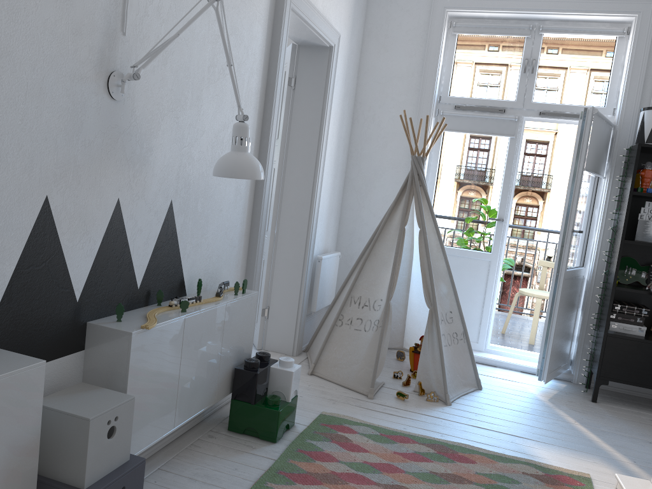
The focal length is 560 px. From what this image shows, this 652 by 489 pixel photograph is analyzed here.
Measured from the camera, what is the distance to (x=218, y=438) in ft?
8.23

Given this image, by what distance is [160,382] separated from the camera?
6.58 feet

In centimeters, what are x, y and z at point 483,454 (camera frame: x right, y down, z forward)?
(75, 97, 267)

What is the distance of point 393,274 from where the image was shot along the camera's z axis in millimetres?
3433

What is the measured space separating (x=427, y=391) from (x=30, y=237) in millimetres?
2544

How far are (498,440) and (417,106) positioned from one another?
2505 mm

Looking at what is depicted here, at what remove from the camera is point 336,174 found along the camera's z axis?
4.26 meters

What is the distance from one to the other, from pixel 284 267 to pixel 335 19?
1.68 metres

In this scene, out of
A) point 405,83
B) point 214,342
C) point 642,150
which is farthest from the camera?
point 405,83

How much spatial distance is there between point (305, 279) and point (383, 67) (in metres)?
1.79

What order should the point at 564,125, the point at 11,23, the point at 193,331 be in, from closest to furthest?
the point at 11,23
the point at 193,331
the point at 564,125

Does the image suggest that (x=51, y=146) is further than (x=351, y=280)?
No

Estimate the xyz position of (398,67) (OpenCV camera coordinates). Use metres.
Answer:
(0.56, -1.39, 4.31)

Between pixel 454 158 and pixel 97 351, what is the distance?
3226 mm

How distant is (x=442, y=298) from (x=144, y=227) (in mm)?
2116

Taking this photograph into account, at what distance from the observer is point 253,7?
2.62 m

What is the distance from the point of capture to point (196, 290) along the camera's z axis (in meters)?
2.51

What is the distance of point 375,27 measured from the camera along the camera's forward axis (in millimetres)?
4346

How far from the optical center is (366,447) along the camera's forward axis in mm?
2596

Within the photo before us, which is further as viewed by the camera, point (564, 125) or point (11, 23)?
point (564, 125)

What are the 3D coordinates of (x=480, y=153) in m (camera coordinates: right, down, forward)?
(1.18, -0.73, 4.30)

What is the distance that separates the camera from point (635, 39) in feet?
12.4

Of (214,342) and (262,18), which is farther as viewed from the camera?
(262,18)
